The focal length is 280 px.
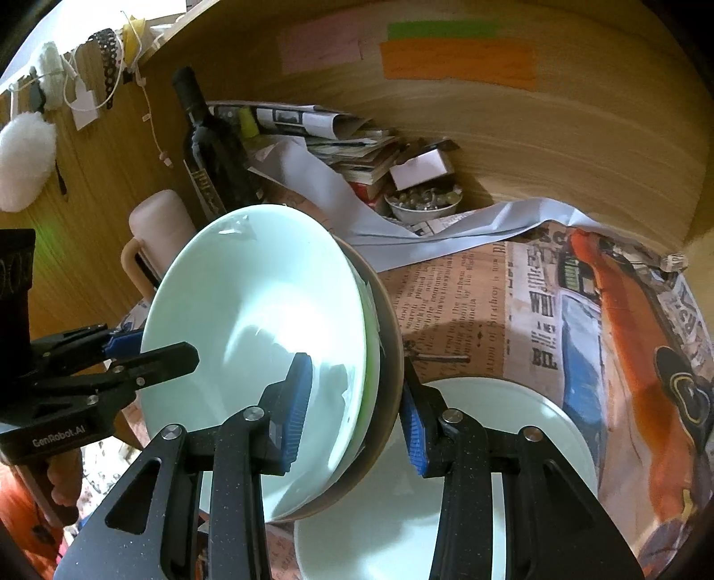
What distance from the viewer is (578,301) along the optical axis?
228 mm

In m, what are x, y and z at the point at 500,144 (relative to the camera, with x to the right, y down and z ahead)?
(0.209, -0.208, 0.293)

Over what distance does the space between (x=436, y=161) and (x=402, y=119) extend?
10.5 cm

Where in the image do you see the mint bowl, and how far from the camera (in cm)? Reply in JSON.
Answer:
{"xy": [250, 321], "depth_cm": 16.0}

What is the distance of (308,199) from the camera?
31.6 cm

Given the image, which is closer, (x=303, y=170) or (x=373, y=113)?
(x=303, y=170)

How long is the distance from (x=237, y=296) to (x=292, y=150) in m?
0.23

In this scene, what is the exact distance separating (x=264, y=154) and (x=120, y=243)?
0.798ft

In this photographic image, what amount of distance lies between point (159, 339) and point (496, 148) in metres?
0.43

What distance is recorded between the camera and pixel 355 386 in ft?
0.26

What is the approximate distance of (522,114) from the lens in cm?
24.5

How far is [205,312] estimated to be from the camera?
0.522 ft

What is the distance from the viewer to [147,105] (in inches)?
9.34

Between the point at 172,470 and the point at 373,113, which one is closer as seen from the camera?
the point at 172,470

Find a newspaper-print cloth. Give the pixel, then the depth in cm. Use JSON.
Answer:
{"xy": [469, 312], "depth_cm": 25.1}

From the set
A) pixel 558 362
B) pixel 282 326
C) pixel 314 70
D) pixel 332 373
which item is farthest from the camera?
pixel 314 70

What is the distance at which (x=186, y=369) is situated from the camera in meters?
0.13

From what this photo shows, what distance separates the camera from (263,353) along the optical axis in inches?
5.88

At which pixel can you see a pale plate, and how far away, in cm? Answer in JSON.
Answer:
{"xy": [513, 415], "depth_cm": 14.4}

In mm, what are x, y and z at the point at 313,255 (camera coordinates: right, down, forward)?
(-16, -19, 127)
